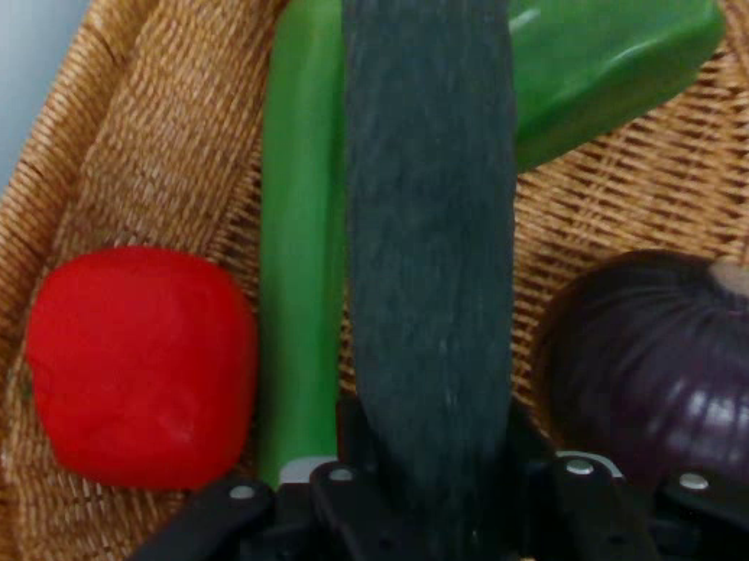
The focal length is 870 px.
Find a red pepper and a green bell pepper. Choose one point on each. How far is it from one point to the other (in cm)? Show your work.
Red pepper: at (142, 363), depth ≈ 26.2 cm
Green bell pepper: at (613, 67), depth ≈ 26.0 cm
Gap across the image ≈ 16.5 cm
Depth gap = 26.2 - 26.0 = 0.2 cm
Straight-line distance = √(gap across the image² + depth gap²) = √(16.5² + 0.2²) = 16.5 cm
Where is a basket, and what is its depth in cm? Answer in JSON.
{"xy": [158, 132], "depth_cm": 31.2}
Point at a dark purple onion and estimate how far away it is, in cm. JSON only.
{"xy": [657, 370], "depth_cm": 22.6}
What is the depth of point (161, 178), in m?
0.314
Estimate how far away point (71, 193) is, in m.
0.304
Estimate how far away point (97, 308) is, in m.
0.265
